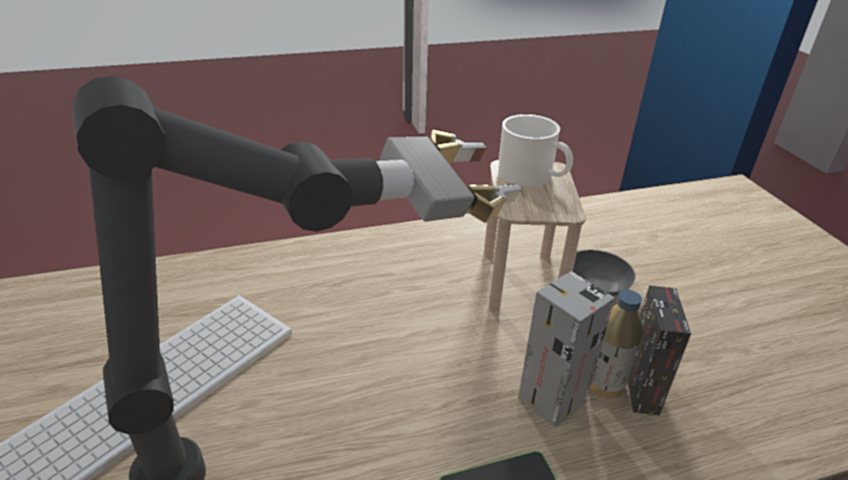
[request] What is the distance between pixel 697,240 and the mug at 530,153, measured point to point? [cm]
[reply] Going straight from pixel 697,240 to the mug at 530,153 covers 48.2 centimeters.
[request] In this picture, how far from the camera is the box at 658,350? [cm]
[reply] Judging by eye, the box at 658,350 is 77.4 centimeters from the camera.
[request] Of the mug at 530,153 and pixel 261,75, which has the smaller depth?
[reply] In this photo, of the mug at 530,153 and pixel 261,75, the one closer to the camera is the mug at 530,153.
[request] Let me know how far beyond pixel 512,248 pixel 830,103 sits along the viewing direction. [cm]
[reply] The distance from the camera to pixel 830,103 exceeds that to pixel 512,248 by 221.5 centimeters.
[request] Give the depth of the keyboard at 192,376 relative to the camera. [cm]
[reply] The keyboard at 192,376 has a depth from the camera of 85.9 centimeters.
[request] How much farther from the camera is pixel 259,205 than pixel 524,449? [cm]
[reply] From the viewpoint, pixel 259,205 is farther than pixel 524,449 by approximately 224.2 centimeters.
